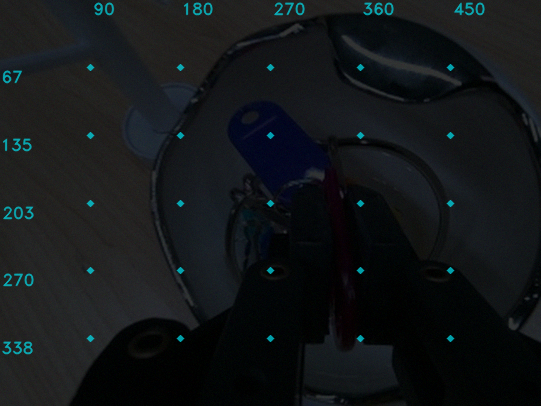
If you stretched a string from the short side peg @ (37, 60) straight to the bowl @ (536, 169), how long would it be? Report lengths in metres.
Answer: I'd say 0.181 metres.
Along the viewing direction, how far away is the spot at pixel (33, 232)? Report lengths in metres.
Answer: Roughly 0.252 metres.
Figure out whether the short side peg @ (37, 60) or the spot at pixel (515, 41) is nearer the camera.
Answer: The short side peg @ (37, 60) is nearer.
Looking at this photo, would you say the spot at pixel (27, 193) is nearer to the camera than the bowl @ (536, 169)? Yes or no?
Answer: No.
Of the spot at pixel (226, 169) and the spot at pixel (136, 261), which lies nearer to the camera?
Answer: The spot at pixel (226, 169) is closer.
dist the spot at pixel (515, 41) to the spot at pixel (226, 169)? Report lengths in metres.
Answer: Roughly 0.205 metres.
